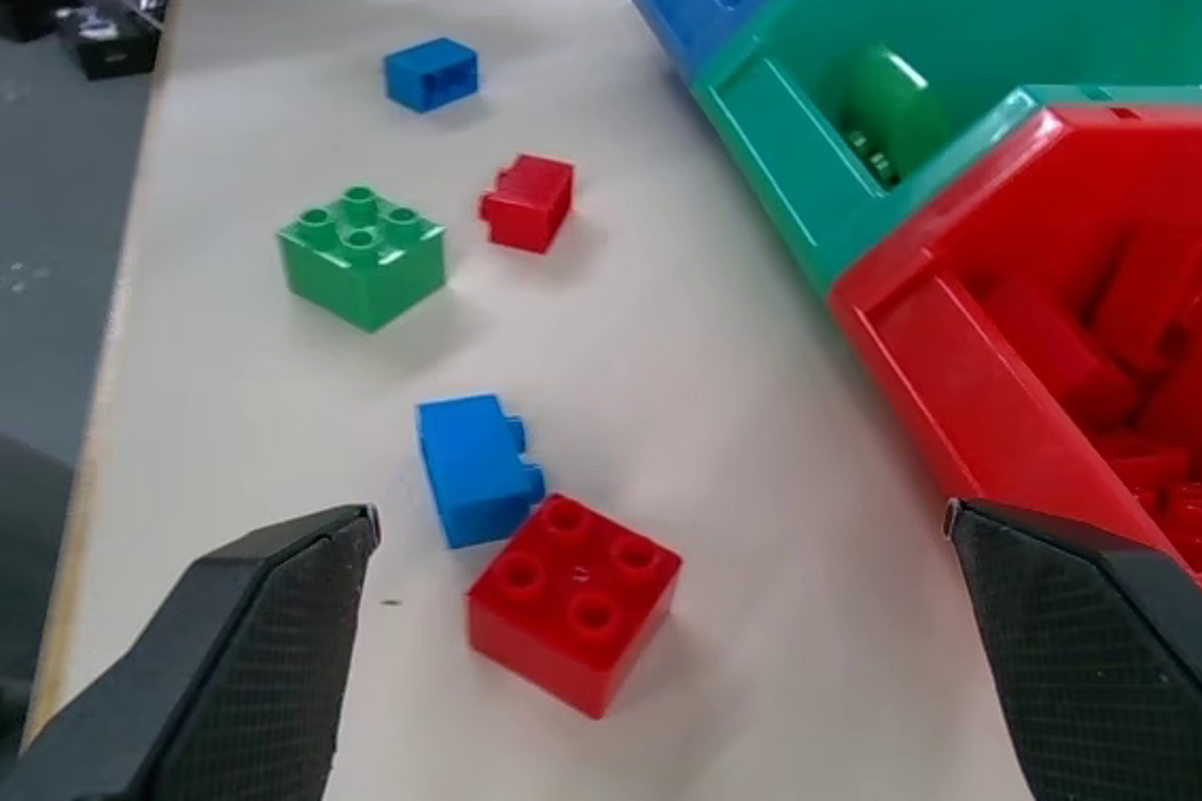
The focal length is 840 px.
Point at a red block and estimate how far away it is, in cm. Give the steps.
Position in the image: (573, 600)
Endpoints: (523, 676), (615, 521)
Apparent span = sqrt((615 - 523)^2 + (676 - 521)^2) = 180 px
Real span ≈ 3.6 cm
Depth = focal length * real span / apparent span = 840 * 3.6 / 180 = 16.8 cm
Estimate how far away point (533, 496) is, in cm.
18.3
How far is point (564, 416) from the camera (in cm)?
21.8
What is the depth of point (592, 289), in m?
0.254
